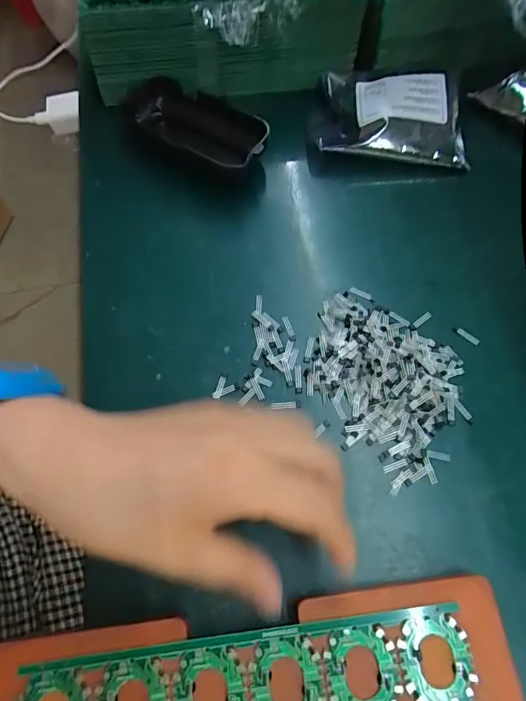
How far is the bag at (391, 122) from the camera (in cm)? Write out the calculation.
Endpoints: (314, 140), (467, 161)
Physical size ≈ 12.0 cm
Size in the image = √((467 - 314)² + (161 - 140)²) = 154 px
Focal length ≈ 430 px
Distance from the camera = focal length · physical size / size in the image = 430 · 12.0 / 154 = 33.5 cm
